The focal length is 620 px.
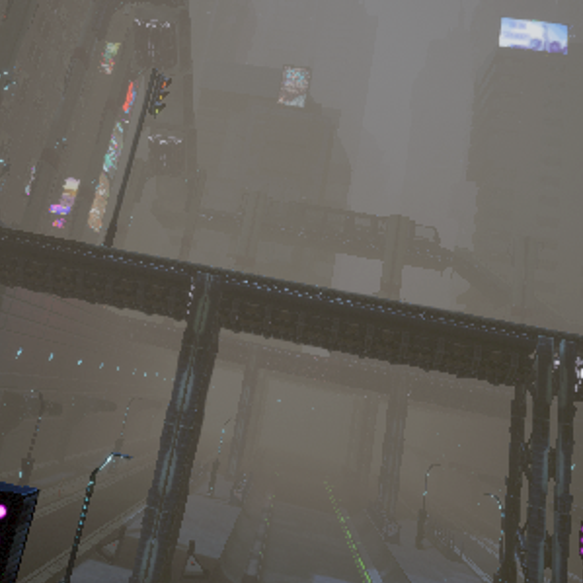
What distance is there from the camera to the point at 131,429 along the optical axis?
2849 inches

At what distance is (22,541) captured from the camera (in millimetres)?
8167

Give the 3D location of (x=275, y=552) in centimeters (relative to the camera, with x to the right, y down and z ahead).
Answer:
(-133, 1551, 4176)

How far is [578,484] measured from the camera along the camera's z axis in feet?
177

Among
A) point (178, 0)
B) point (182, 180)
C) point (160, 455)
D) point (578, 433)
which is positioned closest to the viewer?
point (160, 455)

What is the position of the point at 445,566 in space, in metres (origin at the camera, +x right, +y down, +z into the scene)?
(9.29, 16.71, 44.26)

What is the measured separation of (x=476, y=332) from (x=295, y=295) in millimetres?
6933

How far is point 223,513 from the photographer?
43773mm

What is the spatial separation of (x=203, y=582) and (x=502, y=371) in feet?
49.5

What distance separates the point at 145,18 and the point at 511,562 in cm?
4874

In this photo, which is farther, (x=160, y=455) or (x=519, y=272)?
(x=519, y=272)

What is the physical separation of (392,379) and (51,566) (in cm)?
4175

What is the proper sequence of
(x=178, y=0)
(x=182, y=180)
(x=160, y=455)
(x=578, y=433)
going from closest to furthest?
(x=160, y=455) → (x=178, y=0) → (x=578, y=433) → (x=182, y=180)

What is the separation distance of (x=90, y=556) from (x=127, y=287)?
1154cm

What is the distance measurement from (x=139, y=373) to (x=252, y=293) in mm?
48819

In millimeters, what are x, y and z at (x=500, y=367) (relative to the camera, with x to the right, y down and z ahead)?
(7675, 2572, 25368)

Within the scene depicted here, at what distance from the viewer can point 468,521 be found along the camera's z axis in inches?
2771

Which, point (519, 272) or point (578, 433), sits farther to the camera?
point (519, 272)

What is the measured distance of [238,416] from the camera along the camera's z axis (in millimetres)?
59460

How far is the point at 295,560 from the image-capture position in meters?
41.0

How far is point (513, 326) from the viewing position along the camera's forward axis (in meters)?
25.2

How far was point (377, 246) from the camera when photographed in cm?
7475

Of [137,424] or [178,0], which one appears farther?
[137,424]
